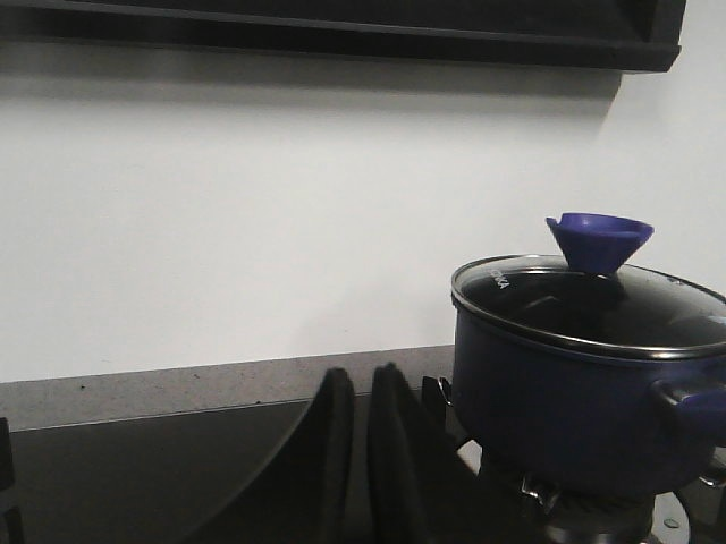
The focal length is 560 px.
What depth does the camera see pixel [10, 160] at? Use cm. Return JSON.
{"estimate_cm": 48.0}

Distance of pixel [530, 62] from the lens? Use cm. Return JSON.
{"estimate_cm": 51.9}

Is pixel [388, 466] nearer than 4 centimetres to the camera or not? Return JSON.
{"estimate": false}

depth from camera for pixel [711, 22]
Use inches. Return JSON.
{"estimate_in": 24.2}

